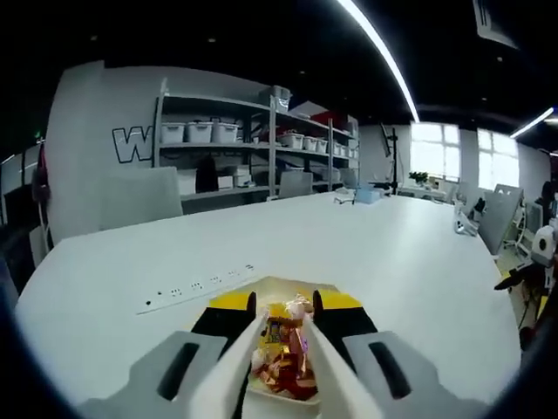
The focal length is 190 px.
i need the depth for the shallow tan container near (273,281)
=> That's 28.4 cm.
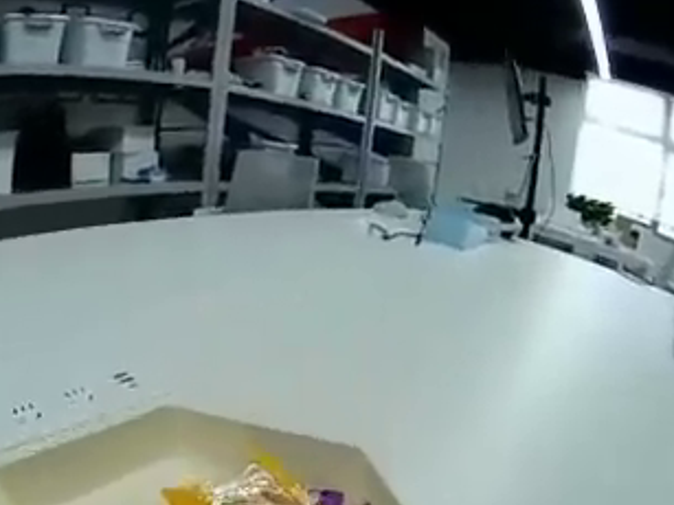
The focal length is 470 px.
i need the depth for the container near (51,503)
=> That's 16.8 cm.
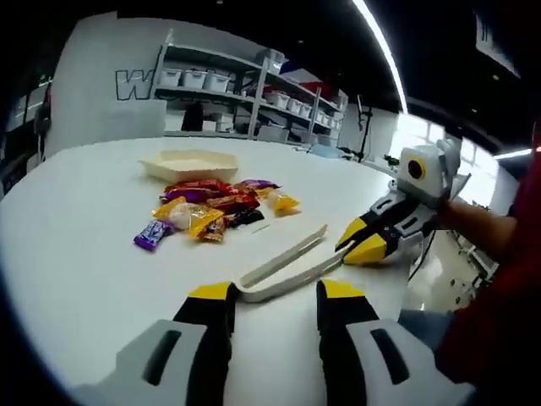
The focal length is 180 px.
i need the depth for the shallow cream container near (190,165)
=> That's 36.9 cm.
